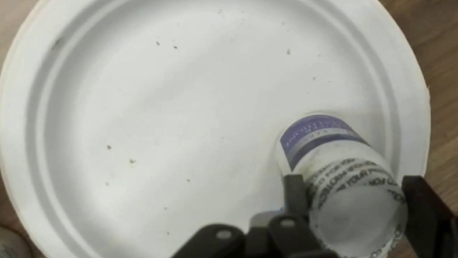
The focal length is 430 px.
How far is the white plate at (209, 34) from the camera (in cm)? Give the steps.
Physical size ≈ 20.4 cm
Edge pixels: (3, 176), (383, 9)
Apparent size = sqrt((383 - 3)^2 + (176 - 9)^2) = 415 px
Distance = focal length * physical size / apparent size = 430 * 20.4 / 415 = 21.1 cm
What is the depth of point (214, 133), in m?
0.23
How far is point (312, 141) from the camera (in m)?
0.19
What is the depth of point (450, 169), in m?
0.25
